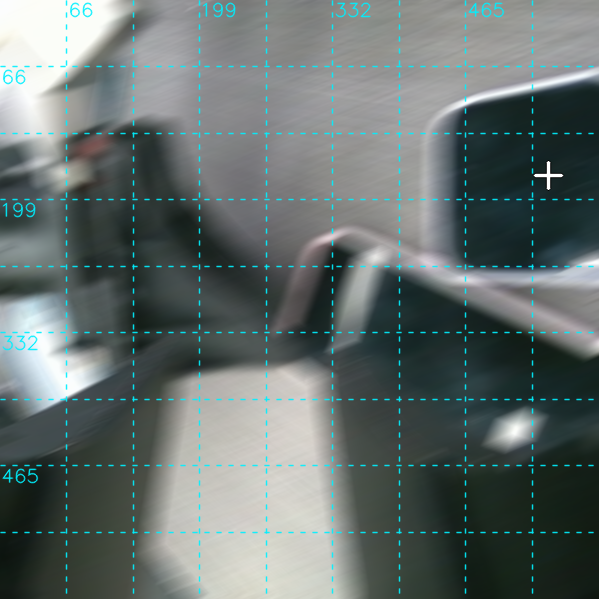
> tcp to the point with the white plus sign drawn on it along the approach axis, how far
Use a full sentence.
To be level with the point with the white plus sign drawn on it, the gripper must still advance 2.7 inches.
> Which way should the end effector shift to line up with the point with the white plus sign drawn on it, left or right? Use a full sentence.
In this image, the point with the white plus sign drawn on it sits on the gripper's right.
